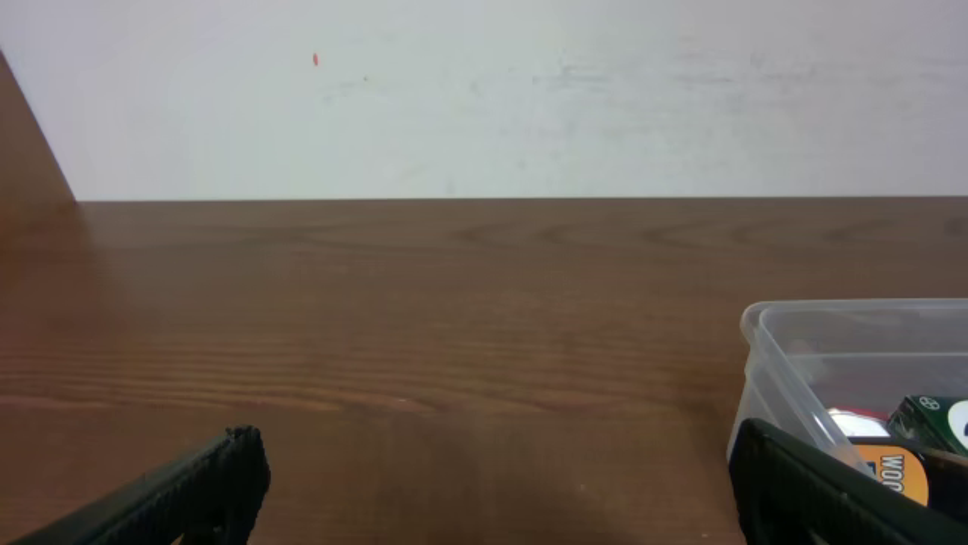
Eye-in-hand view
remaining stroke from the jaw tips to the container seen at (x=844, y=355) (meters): 0.15
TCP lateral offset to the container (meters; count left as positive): -0.19
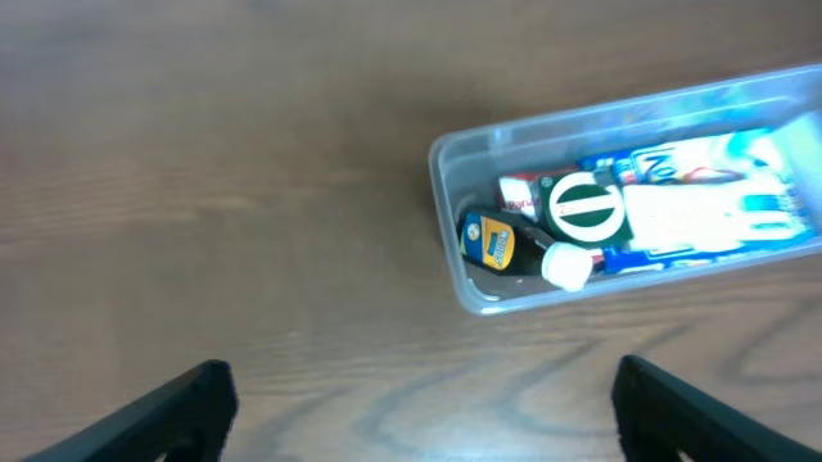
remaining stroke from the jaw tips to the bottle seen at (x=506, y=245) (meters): 0.21
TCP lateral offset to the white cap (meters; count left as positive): -0.10
